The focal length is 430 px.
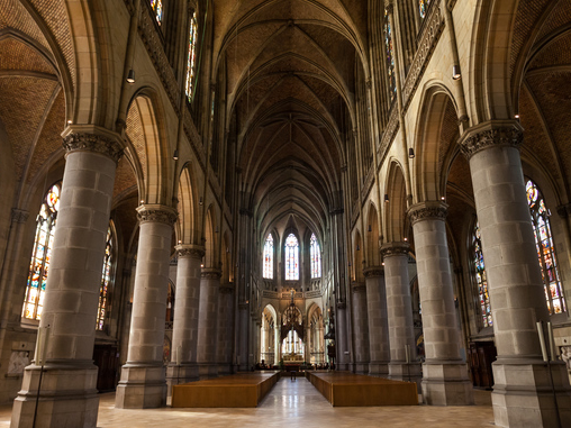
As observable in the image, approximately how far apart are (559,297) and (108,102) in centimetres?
1581

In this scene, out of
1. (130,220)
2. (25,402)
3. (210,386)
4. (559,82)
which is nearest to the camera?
(25,402)

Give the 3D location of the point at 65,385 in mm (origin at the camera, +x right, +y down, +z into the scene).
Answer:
(-3681, 2889, 7103)

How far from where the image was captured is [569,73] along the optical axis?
13356 millimetres

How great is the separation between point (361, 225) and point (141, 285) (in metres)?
13.5

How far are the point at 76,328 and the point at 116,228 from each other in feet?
57.9

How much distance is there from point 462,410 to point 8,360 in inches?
547

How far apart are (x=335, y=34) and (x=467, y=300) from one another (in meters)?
16.7

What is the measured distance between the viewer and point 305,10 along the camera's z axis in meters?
22.9

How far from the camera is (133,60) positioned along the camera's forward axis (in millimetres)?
10116

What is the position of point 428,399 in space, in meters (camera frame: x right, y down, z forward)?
(3.99, 5.17, 11.65)

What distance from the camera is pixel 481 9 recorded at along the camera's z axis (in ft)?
28.8

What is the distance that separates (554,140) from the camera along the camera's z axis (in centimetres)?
1468

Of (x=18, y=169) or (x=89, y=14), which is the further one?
(x=18, y=169)

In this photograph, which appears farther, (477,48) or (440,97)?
(440,97)

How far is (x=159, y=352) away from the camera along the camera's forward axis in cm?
1171

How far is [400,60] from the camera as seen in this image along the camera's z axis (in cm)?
1474

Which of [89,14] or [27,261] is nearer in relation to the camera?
[89,14]

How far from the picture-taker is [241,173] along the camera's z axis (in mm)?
30964

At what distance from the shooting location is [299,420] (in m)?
8.59

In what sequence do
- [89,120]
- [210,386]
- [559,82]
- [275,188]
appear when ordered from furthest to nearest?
[275,188]
[559,82]
[210,386]
[89,120]

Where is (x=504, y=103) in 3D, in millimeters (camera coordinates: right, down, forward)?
(4463, -2234, 8816)

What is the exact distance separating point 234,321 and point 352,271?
7956mm
